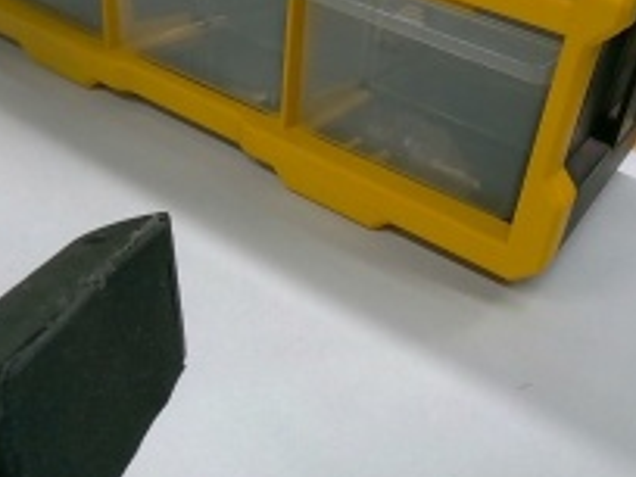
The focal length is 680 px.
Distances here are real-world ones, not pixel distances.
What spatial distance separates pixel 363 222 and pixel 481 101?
7.8cm

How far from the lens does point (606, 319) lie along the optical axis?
26.2cm

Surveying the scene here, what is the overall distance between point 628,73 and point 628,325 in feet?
0.352

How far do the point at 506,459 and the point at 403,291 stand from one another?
8.2 centimetres

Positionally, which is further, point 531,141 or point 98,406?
point 531,141

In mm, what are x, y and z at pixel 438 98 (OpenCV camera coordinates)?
(49, -56, 267)

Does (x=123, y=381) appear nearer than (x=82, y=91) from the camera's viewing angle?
Yes

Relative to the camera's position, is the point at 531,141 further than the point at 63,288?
Yes

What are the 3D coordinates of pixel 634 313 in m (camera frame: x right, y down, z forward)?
(0.130, 0.031, 0.265)

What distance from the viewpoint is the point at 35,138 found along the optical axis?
34.1cm

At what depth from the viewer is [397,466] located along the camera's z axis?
205 mm

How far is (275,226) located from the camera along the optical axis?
0.976 ft

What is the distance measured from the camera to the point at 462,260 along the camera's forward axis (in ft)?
0.942

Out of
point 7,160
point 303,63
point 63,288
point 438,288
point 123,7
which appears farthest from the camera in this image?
point 123,7

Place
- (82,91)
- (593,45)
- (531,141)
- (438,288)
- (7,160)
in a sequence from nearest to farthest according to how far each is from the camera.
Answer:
1. (593,45)
2. (531,141)
3. (438,288)
4. (7,160)
5. (82,91)

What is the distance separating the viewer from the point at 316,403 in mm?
222

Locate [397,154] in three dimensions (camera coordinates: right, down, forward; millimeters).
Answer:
(35, -37, 292)

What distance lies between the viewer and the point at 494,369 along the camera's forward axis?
0.237 meters

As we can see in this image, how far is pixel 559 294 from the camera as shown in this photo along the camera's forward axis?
272mm

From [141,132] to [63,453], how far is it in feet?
0.981

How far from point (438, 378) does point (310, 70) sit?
5.78 inches

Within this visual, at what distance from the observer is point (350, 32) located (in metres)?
0.277

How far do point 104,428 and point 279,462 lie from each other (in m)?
0.134
